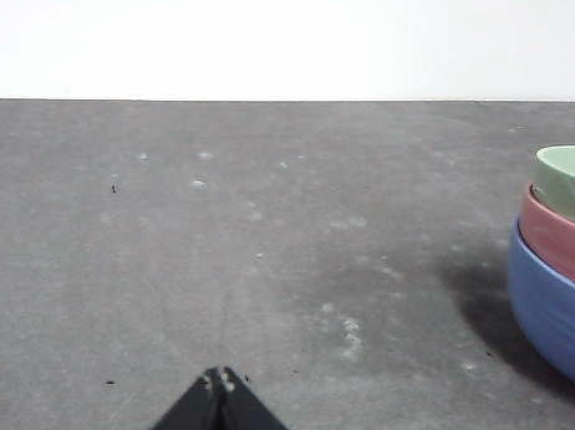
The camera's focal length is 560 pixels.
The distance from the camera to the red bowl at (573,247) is 25.6 cm.
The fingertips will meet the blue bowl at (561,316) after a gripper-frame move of 16.1 cm to the right, 4.1 cm down and 12.7 cm forward.
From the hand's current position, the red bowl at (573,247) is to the right.
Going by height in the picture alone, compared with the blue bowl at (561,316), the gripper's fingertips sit lower.
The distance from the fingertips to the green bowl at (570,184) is 21.3 cm.
